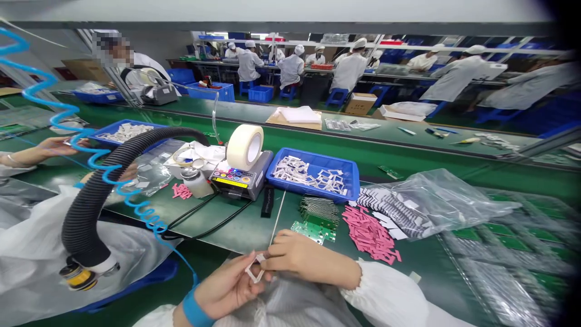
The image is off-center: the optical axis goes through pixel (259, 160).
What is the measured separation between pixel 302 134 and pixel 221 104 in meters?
0.763

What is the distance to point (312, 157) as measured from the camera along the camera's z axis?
1.633 ft

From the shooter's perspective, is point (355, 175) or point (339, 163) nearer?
point (355, 175)

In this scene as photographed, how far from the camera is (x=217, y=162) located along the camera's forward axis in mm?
404

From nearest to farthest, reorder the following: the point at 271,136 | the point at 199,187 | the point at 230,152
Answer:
1. the point at 230,152
2. the point at 199,187
3. the point at 271,136

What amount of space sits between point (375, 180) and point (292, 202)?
667mm

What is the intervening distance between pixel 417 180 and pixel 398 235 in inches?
8.66

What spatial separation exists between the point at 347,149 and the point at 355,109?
2827mm

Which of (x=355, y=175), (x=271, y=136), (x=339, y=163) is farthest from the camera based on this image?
(x=271, y=136)

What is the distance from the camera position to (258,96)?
3.056 meters

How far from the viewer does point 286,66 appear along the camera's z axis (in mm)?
2787

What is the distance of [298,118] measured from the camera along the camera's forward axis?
33.06 inches

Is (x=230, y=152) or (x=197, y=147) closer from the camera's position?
(x=230, y=152)

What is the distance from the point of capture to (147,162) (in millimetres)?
506

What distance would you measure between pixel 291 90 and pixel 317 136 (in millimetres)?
3321

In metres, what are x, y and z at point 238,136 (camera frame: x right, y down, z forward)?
(-0.038, -0.060, 0.262)

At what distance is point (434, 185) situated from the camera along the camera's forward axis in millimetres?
394

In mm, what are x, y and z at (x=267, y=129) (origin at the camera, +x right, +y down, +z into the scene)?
(40, -207, 695)

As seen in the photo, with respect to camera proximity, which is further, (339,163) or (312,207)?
(339,163)

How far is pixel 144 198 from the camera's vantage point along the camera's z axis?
427 mm

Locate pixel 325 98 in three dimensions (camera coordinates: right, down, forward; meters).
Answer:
(1.540, -1.954, 3.287)

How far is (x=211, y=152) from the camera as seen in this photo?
42.1cm

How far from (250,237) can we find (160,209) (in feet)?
0.904
